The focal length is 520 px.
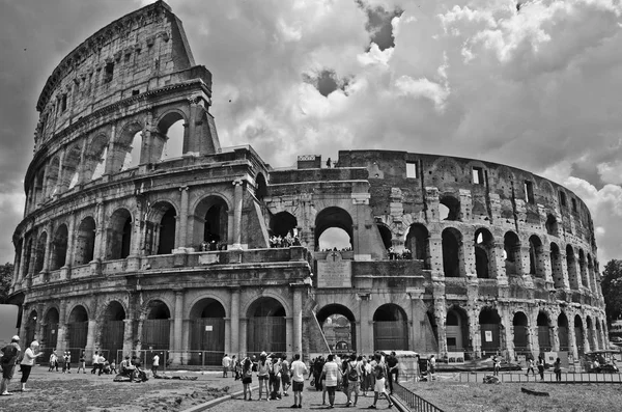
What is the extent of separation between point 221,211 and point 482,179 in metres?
16.4

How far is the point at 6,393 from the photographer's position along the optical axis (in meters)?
12.0

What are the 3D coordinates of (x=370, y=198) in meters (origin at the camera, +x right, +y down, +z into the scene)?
(3.45, -0.42, 30.00)

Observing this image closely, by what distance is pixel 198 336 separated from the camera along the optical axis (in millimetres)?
23828

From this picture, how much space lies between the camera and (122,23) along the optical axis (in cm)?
3167

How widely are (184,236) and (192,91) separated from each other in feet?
25.4

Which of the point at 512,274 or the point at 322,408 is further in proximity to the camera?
the point at 512,274

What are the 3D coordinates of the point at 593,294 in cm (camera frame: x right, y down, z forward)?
(2128, 664, 3900)

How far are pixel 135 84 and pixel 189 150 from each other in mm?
6334

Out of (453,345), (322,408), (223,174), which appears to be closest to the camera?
(322,408)

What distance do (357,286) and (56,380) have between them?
14.0m

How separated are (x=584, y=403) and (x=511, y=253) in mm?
20591

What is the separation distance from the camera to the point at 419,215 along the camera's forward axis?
3048cm

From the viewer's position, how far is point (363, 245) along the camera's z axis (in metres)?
26.7

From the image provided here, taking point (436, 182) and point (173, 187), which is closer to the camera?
point (173, 187)

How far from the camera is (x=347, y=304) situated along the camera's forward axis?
25844mm

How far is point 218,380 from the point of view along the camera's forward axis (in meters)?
18.8

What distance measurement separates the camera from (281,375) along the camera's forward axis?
48.6 feet

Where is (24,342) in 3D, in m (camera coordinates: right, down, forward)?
(-17.32, 8.27, 31.28)

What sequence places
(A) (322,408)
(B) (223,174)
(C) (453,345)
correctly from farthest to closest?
(C) (453,345)
(B) (223,174)
(A) (322,408)

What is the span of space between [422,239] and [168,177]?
49.6 ft

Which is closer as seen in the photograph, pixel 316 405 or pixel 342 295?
pixel 316 405

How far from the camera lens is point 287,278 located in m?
22.9
